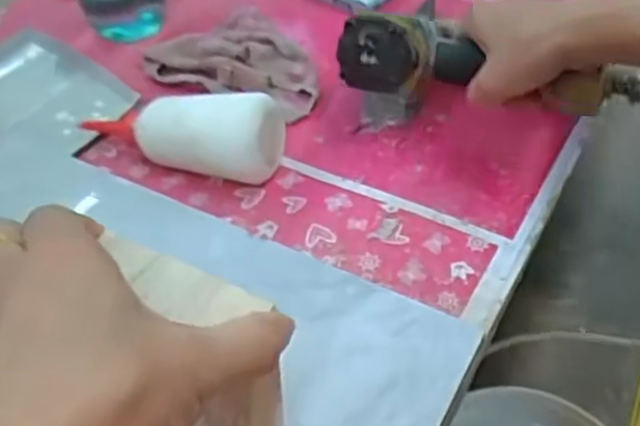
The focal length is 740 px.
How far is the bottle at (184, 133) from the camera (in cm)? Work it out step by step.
Opposite edges: (80, 126), (286, 126)
Real size ≈ 15.4 cm
Apparent size = 286 - 80 = 206 px
Depth = focal length * real size / apparent size = 740 * 15.4 / 206 = 55.3 cm
